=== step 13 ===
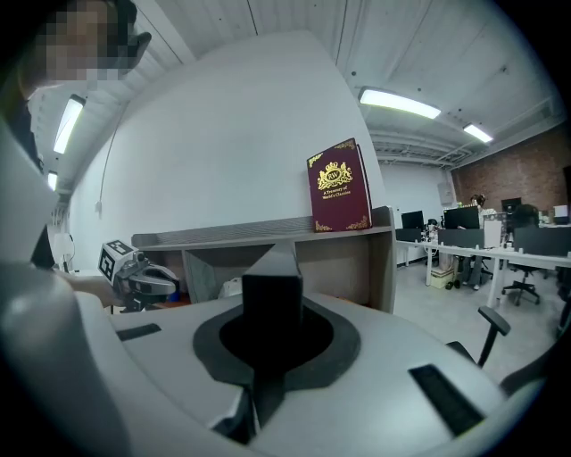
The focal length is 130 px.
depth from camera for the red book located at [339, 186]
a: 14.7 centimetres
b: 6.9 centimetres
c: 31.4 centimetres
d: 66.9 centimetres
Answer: c: 31.4 centimetres
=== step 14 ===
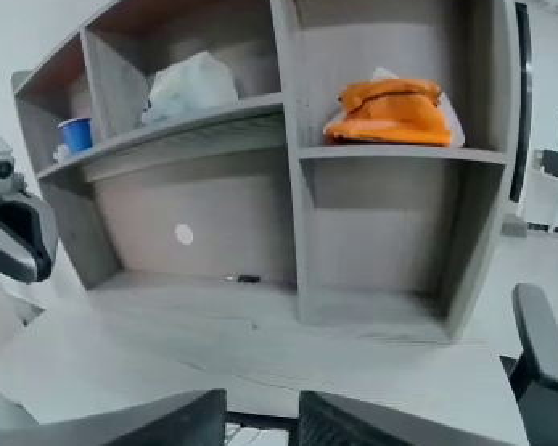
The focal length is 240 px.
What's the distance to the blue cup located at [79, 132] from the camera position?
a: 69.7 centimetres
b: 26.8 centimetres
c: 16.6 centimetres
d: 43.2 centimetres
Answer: d: 43.2 centimetres
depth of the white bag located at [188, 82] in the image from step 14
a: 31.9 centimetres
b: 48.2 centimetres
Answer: a: 31.9 centimetres
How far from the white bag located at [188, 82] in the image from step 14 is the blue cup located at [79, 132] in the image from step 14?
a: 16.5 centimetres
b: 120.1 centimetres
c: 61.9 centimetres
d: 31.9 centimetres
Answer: d: 31.9 centimetres
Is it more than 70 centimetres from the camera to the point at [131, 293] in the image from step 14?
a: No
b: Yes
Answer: a: No
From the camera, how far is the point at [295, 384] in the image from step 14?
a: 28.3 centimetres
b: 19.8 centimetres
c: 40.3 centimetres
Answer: a: 28.3 centimetres
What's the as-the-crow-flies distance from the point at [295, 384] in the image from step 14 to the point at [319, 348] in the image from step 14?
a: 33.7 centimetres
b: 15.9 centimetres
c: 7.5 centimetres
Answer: c: 7.5 centimetres
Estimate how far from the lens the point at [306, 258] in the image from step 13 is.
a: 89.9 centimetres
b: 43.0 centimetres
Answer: b: 43.0 centimetres
